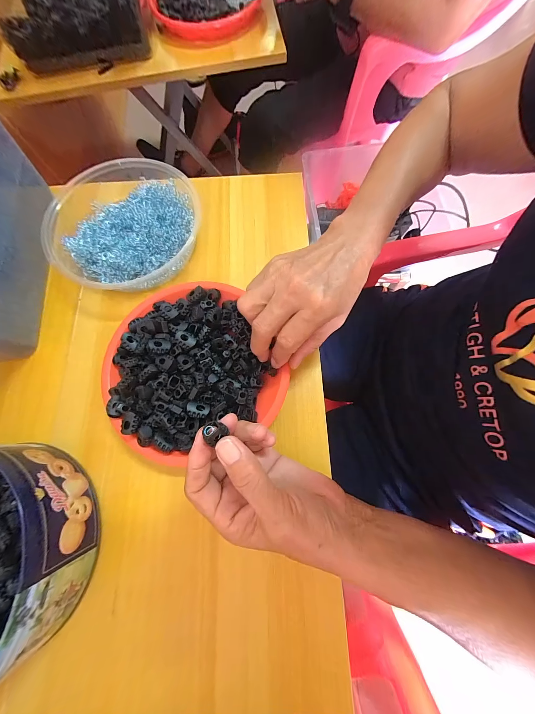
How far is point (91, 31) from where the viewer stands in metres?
0.467

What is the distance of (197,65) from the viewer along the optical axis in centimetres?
48.9

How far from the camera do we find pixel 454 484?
304mm

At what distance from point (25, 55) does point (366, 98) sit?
696 millimetres

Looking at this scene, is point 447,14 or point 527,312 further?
point 447,14

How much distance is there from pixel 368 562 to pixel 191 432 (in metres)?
0.173

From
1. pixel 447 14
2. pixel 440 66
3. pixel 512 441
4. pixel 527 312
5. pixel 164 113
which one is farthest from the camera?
pixel 164 113

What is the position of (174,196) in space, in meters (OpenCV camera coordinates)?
(-0.119, -0.206, 0.320)

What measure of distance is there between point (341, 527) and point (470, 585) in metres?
0.118

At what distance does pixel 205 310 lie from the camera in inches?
10.98

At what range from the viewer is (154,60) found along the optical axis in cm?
49.7

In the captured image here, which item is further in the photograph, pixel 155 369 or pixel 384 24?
pixel 384 24

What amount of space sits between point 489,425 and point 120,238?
433mm

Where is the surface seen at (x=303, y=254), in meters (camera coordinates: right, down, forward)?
(0.032, -0.093, 0.225)

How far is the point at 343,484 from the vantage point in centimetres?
37.0

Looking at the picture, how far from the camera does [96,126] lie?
87.0 centimetres

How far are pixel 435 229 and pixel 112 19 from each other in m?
0.754

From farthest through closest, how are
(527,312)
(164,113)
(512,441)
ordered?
(164,113)
(512,441)
(527,312)

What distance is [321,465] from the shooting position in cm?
25.1

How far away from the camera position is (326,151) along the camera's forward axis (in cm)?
60.1

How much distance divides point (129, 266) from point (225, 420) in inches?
9.19

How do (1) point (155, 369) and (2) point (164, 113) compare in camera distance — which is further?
(2) point (164, 113)

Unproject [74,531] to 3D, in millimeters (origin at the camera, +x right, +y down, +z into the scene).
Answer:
(-171, 154, 221)
